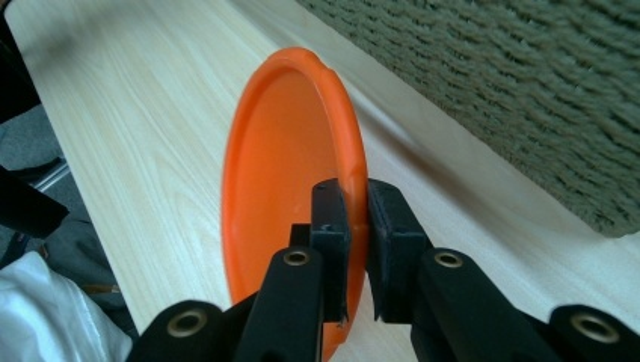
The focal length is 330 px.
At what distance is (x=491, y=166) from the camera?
0.200 m

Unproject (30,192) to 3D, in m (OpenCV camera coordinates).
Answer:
(-0.392, 0.016, 0.442)

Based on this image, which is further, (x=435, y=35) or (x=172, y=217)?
(x=172, y=217)

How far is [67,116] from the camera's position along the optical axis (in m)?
0.315

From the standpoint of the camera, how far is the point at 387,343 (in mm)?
179

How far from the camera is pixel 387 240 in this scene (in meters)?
0.073

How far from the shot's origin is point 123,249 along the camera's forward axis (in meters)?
0.244

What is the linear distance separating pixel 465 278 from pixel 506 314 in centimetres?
1.0

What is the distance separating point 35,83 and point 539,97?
454 mm

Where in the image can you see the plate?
(287, 189)

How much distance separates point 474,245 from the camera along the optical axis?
186 millimetres

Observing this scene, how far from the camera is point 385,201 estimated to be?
0.087 m

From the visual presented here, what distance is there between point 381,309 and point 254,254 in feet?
0.459

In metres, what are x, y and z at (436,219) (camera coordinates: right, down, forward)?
(0.070, 0.023, 0.197)

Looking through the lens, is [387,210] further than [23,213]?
No

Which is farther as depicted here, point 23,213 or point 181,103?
point 23,213

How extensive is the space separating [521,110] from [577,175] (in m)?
0.041

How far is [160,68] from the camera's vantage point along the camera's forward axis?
0.308m
